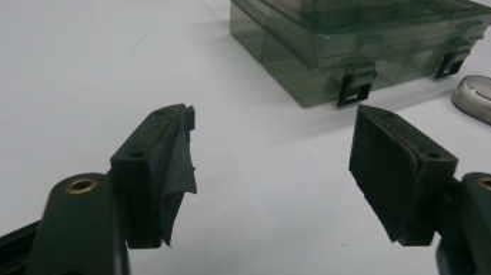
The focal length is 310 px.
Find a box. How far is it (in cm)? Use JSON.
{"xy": [348, 36], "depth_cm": 19.4}
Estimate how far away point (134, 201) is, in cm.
7.6
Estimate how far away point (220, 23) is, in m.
0.31
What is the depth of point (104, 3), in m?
0.31
